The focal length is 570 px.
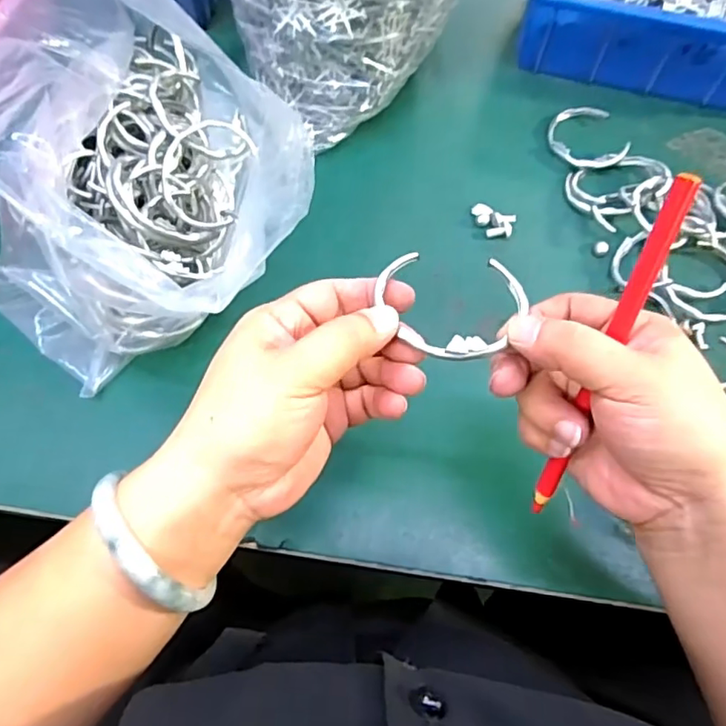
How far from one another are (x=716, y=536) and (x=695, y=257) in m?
0.260

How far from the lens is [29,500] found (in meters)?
0.341

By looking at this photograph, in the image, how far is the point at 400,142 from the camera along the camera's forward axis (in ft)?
1.494

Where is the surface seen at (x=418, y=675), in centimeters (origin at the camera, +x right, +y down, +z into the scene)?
(2.0, 11.6, 21.6)

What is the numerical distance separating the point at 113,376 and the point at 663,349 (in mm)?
312

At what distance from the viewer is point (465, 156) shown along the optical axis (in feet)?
1.473

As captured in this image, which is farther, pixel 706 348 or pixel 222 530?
pixel 706 348

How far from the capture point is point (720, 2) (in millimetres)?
417

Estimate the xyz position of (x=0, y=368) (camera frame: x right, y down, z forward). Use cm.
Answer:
(-23.7, 0.3, 36.3)

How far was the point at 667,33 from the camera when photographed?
0.432 m

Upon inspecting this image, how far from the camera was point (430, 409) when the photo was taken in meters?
0.359

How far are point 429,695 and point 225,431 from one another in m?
0.118

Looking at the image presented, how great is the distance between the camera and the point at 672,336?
24.1 centimetres

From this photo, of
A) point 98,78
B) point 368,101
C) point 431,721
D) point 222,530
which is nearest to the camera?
point 431,721

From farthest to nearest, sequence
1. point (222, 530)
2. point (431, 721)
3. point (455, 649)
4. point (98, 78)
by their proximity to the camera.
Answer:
point (98, 78) > point (455, 649) > point (222, 530) > point (431, 721)

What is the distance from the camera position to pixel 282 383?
0.714 feet

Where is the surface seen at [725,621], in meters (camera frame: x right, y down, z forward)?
(0.143, 0.102, 0.233)

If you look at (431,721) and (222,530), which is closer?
(431,721)

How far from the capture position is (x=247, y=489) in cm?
22.6

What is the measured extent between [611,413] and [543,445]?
0.147ft

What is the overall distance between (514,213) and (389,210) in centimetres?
9.3

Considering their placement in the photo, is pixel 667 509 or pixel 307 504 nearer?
pixel 667 509

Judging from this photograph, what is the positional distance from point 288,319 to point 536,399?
116mm
